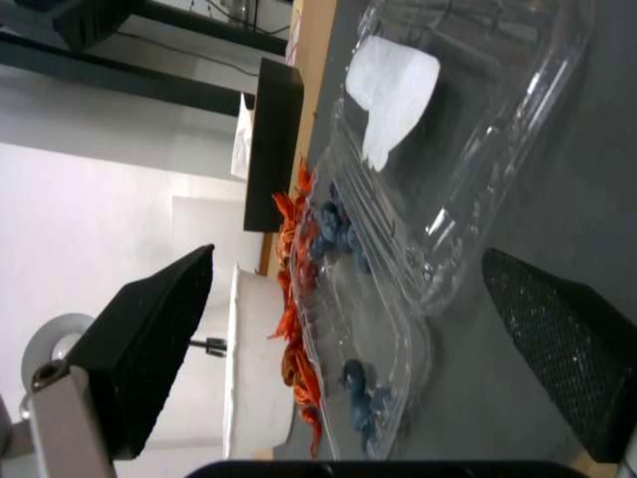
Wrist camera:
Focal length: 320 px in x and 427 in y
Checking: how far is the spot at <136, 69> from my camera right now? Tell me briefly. Roughly 31.5 inches from the viewpoint.
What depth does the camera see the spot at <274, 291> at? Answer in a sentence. It's 19.1 inches away.
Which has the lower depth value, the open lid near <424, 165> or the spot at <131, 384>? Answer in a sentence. The spot at <131, 384> is the nearer one.
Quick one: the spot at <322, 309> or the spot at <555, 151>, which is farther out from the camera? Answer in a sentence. The spot at <322, 309> is the more distant one.
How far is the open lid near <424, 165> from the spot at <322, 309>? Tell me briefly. About 7.4 inches.
